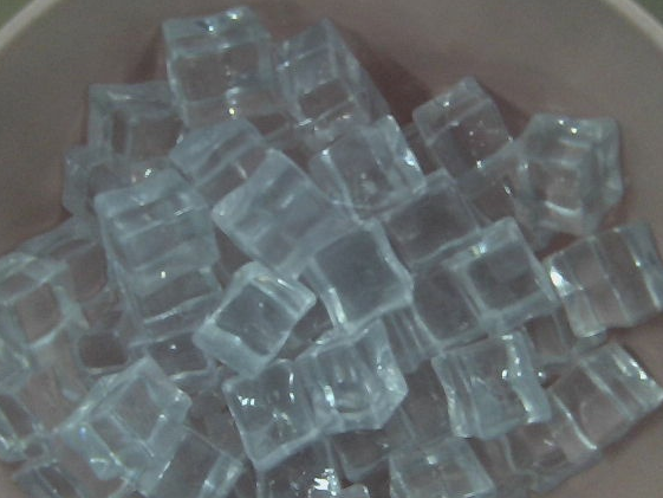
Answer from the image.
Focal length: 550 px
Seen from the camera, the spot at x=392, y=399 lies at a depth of 150 millimetres.
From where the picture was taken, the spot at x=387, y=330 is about 153 millimetres away.
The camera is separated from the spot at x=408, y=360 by 155 millimetres.
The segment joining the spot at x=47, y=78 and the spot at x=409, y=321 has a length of 110 millimetres.
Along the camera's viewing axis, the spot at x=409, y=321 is 154 millimetres out.
